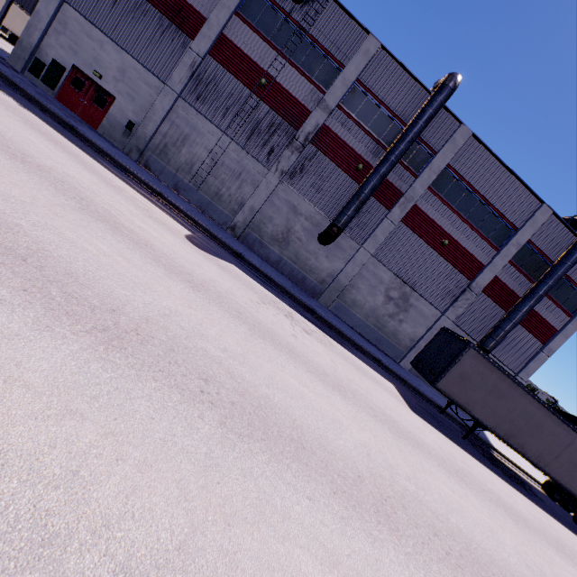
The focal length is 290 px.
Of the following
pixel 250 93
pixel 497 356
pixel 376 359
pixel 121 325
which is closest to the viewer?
pixel 121 325

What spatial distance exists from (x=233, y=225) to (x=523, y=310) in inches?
804

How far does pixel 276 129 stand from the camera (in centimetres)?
1856

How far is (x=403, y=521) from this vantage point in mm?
4848

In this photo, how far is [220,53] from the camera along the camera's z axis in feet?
57.9

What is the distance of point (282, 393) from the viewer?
5.81 meters

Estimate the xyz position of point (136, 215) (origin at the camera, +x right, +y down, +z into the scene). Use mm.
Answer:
(-4961, -2370, 9422)

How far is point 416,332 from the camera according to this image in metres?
21.5

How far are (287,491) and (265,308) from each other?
23.2 ft

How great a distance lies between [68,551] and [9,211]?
17.1ft

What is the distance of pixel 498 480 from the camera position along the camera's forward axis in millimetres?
12344

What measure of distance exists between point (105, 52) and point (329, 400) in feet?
76.5

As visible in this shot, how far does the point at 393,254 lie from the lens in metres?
20.4

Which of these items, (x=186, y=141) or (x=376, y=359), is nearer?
(x=376, y=359)

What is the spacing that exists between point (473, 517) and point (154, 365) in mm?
8370

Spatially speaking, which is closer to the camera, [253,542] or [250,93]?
[253,542]

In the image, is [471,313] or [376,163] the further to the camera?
[471,313]

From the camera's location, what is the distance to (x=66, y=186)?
293 inches

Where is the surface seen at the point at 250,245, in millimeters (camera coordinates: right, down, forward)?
(-2650, -2962, 19953)

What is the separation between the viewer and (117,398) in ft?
10.3

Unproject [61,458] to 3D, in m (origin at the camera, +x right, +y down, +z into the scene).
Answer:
(-1.83, 1.37, 2.32)

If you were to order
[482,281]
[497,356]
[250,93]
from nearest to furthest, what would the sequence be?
[250,93]
[482,281]
[497,356]

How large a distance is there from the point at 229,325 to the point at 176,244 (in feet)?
14.1
